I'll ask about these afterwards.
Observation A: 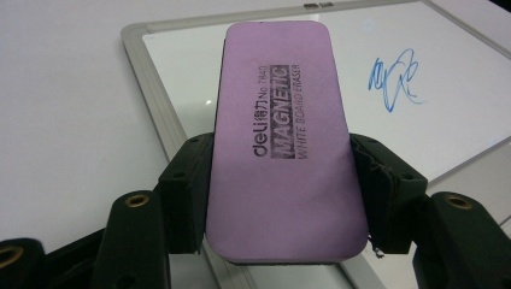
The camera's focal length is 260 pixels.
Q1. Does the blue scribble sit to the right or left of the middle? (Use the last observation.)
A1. right

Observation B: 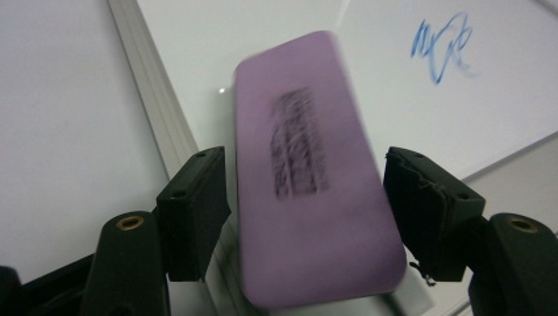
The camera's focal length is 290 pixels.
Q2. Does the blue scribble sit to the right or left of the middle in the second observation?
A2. right

